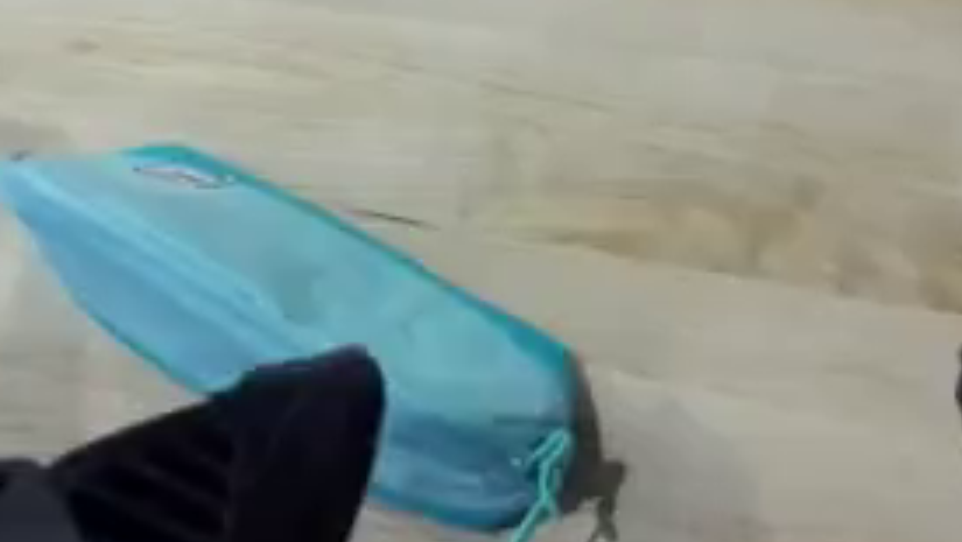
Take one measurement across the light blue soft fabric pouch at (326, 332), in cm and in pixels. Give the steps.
Real size ≈ 21.4 cm
Opposite edges: (79, 154), (559, 499)
Size in pixels = √((559 - 79)² + (499 - 154)²) = 591 px
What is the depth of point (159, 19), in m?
0.572
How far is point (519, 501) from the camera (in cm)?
44.0
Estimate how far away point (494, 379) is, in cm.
42.7
